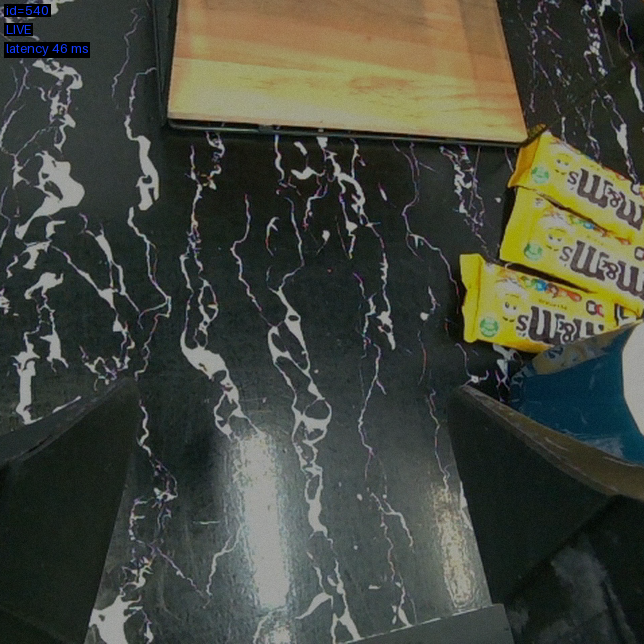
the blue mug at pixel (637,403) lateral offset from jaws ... Right 0.176 m
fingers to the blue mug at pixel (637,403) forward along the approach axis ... 0.063 m
